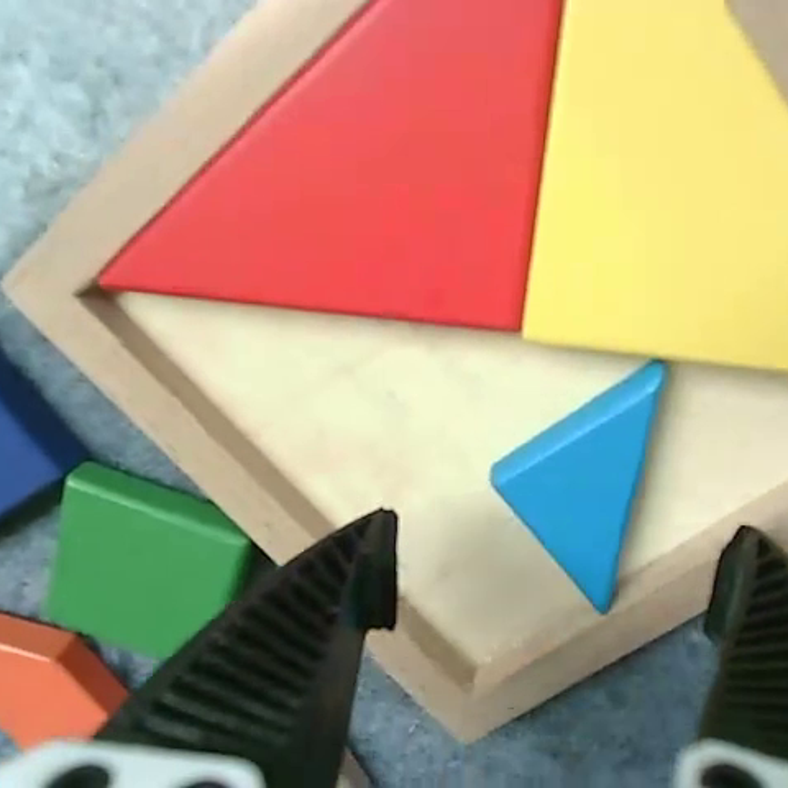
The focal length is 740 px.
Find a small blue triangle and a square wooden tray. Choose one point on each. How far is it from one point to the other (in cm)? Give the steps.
Small blue triangle: at (583, 478), depth: about 12.1 cm
Square wooden tray: at (322, 429), depth: about 13.1 cm
Difference in the image plane: about 4.5 cm
Depth difference = 13.1 - 12.1 = 1.0 cm
Total distance = sqrt(difference in the image plane^2 + depth difference^2) = sqrt(4.5^2 + 1.0^2) = 4.6 cm
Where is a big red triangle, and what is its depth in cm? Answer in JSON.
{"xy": [368, 163], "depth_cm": 10.7}
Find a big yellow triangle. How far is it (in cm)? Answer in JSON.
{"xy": [696, 197], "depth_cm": 10.3}
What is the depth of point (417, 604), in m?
0.143
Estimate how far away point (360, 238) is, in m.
0.111
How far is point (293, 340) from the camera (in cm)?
12.5
